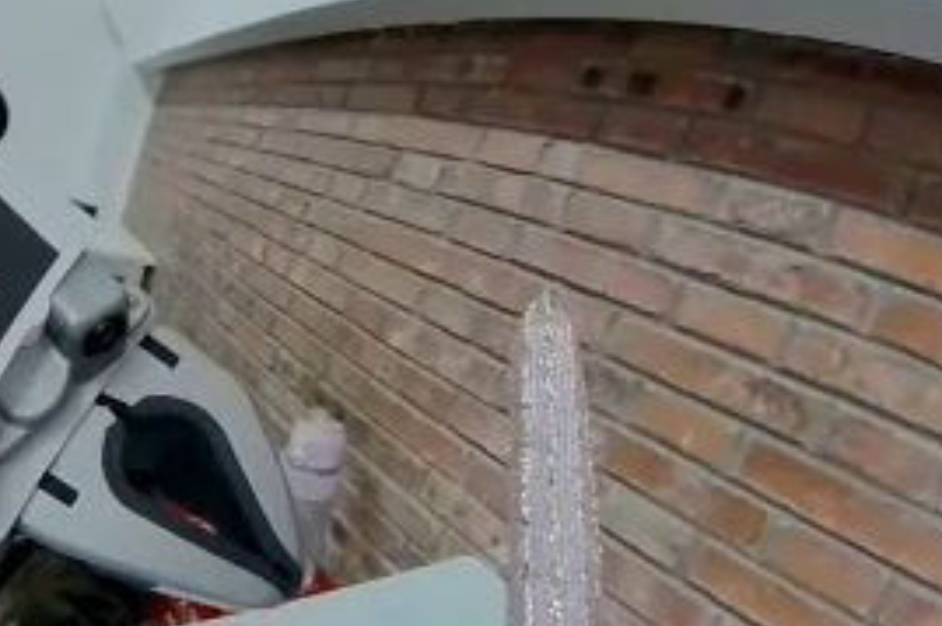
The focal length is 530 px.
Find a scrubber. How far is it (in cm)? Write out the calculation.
Location: (548, 540)
Edges: (510, 589), (598, 586)
Span in the image = √((598 − 510)² + (589 − 586)²) = 88 px
Real span ≈ 1.9 cm
Distance from the camera = focal length × real span ÷ span in the image = 530 × 1.9 ÷ 88 = 11.4 cm
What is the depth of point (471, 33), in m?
0.743
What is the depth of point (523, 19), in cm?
62.6
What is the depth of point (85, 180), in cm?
177.2
